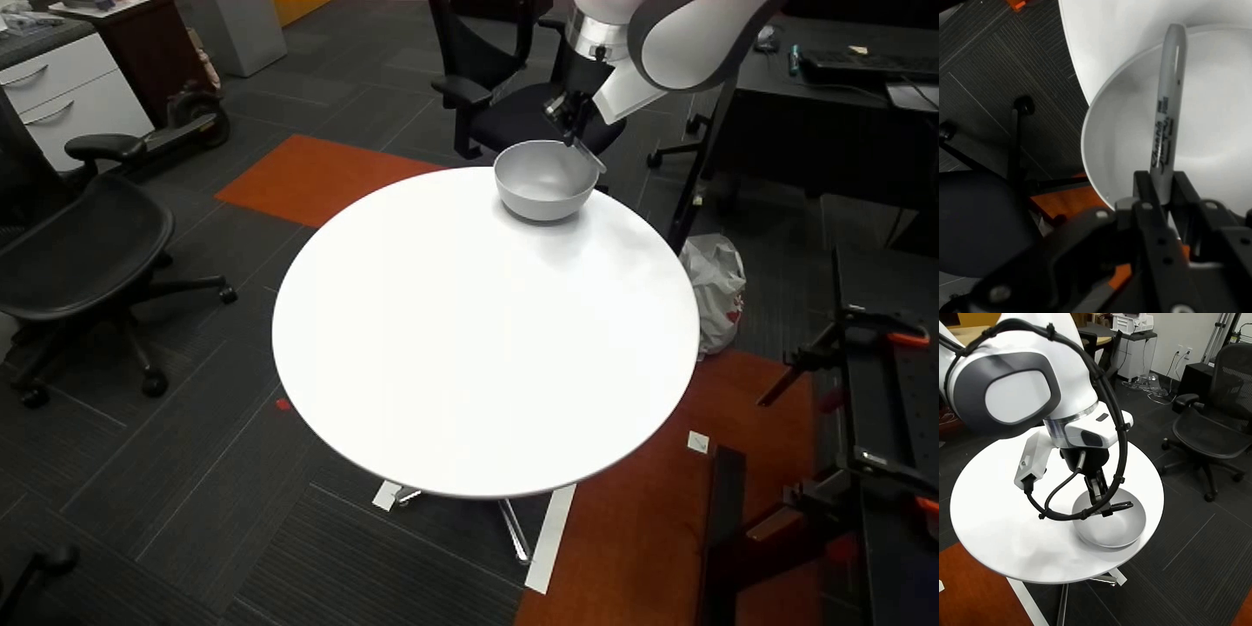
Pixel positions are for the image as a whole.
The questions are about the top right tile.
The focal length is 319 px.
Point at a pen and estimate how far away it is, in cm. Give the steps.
Pixel: (1167, 108)
Edge pixels: (1155, 113), (1178, 115)
Size in the image = sqrt((1178 - 1155)^2 + (115 - 113)^2) = 23 px
True size ≈ 1.2 cm
Distance = focal length * true size / size in the image = 319 * 1.2 / 23 = 16.6 cm
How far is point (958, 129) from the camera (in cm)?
125.3
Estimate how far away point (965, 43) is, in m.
1.037
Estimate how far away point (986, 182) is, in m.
0.803
